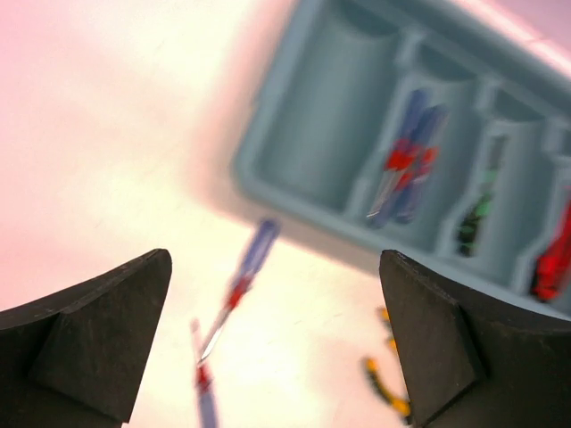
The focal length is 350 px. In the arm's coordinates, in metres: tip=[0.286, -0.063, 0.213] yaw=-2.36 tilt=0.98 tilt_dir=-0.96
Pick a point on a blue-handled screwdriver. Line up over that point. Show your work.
Blue-handled screwdriver: pixel (260, 245)
Going straight down, the gripper lands at: (232, 251)
Offset right in the picture ≈ 0.030 m
Offset up in the picture ≈ 0.006 m
Picture right, in the arm's axes = (cos(yaw), sin(yaw)) = (cos(-2.36), sin(-2.36)) = (-0.710, -0.704)
Picture up, in the arm's axes = (-sin(yaw), cos(yaw)) = (0.704, -0.710)
Move = offset right × picture right + offset up × picture up = 0.030 × (-0.710, -0.704) + 0.006 × (0.704, -0.710) = (-0.017, -0.025) m
New position = tip + move = (0.286, -0.063) + (-0.017, -0.025) = (0.269, -0.088) m
Distance to move = √((-0.017)² + (-0.025)²) = 0.030 m
Lined up already (within 0.02 m)? 0.030 ≥ 0.02, so no
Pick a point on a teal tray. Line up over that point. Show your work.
Teal tray: pixel (351, 58)
Going straight down, the gripper lands at: (232, 251)
Offset right in the picture ≈ 0.130 m
Offset up in the picture ≈ 0.215 m
Picture right, in the arm's axes = (cos(yaw), sin(yaw)) = (cos(-2.36), sin(-2.36)) = (-0.710, -0.704)
Picture up, in the arm's axes = (-sin(yaw), cos(yaw)) = (0.704, -0.710)
Move = offset right × picture right + offset up × picture up = 0.130 × (-0.710, -0.704) + 0.215 × (0.704, -0.710) = (0.059, -0.244) m
New position = tip + move = (0.286, -0.063) + (0.059, -0.244) = (0.345, -0.307) m
Distance to move = √(0.059² + (-0.244)²) = 0.251 m
Lined up already (within 0.02 m)? 0.251 ≥ 0.02, so no
